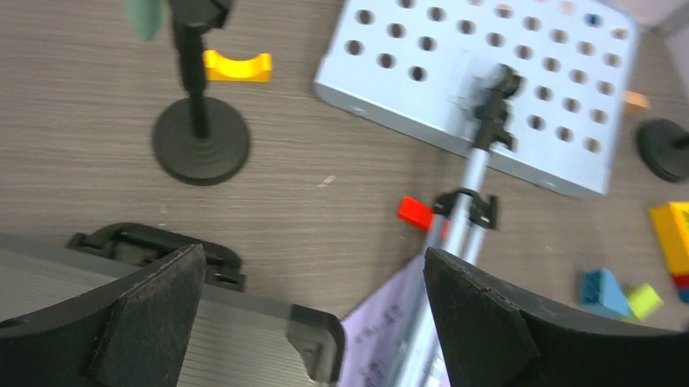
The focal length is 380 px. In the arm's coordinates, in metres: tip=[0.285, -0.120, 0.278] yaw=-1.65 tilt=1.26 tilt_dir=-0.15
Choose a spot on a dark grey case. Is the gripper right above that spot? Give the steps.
Dark grey case: at (264, 351)
Going straight down, the gripper lands at: (269, 305)
Gap right in the picture ≈ -0.002 m
Gap up in the picture ≈ -0.033 m
Picture right, in the arm's axes = (cos(yaw), sin(yaw)) = (cos(-1.65), sin(-1.65)) = (-0.079, -0.997)
Picture up, in the arm's axes = (-sin(yaw), cos(yaw)) = (0.997, -0.079)
Move = gap right × picture right + gap up × picture up = -0.002 × (-0.079, -0.997) + (-0.033) × (0.997, -0.079) = (-0.033, 0.005) m
Target = tip + move = (0.285, -0.120) + (-0.033, 0.005) = (0.252, -0.115) m
Length of the move = √((-0.033)² + 0.005²) = 0.033 m
Lined up (within 0.02 m)? 0.033 ≥ 0.02, so no
